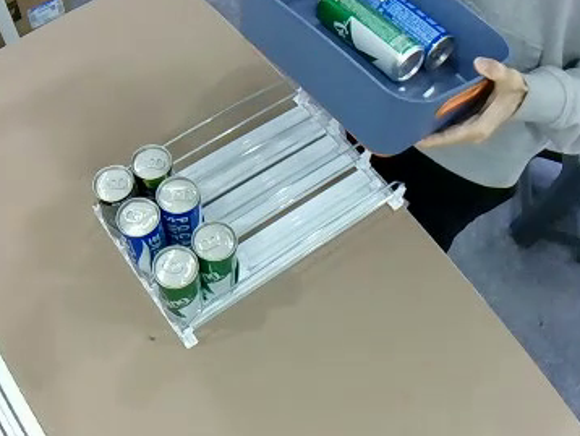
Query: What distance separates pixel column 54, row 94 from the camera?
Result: 91.2 centimetres, roughly.
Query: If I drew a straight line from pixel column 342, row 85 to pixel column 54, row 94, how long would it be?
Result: It comes to 54.4 centimetres.
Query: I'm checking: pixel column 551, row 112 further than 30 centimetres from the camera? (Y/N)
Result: Y
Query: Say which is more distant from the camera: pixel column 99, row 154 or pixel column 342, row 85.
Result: Pixel column 99, row 154 sits farther back.
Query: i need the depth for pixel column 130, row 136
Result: 88.0 centimetres.
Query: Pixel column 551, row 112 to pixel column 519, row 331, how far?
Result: It's about 129.2 centimetres.
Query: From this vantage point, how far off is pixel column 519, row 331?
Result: Estimated at 175.3 centimetres.
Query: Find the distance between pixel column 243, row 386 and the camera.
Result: 71.8 centimetres from the camera.
